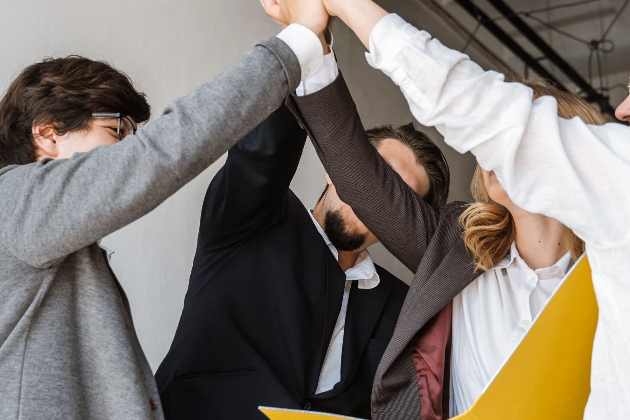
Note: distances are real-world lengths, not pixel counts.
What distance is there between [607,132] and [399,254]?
3.00 feet

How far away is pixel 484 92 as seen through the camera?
1168 mm

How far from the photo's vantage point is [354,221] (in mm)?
2306

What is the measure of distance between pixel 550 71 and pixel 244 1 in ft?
11.9

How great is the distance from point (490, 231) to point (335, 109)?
34 cm

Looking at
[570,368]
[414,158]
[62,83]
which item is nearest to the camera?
[570,368]

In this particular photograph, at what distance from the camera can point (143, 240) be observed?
348 centimetres

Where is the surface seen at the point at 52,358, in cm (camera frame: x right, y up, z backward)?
(-36, -20, -139)

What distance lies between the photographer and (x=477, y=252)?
1793 millimetres

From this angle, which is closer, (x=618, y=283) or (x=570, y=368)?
(x=618, y=283)

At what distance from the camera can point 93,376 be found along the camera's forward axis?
4.73 ft

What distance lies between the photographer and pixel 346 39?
17.4ft

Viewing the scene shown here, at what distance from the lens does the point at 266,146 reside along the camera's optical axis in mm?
1895

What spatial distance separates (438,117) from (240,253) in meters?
0.95

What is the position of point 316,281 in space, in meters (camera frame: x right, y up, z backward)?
(0.00, -0.14, -2.06)

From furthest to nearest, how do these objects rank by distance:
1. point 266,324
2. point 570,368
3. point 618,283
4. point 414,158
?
point 414,158 → point 266,324 → point 570,368 → point 618,283

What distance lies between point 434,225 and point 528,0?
5.17 metres

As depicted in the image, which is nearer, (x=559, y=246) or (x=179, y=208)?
(x=559, y=246)

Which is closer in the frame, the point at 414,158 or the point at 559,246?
the point at 559,246

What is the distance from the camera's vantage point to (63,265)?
1.46m

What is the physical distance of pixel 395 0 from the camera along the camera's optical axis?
19.4ft

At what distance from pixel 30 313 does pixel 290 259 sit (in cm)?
74

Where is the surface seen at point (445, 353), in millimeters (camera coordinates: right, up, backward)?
(224, -246, -1769)
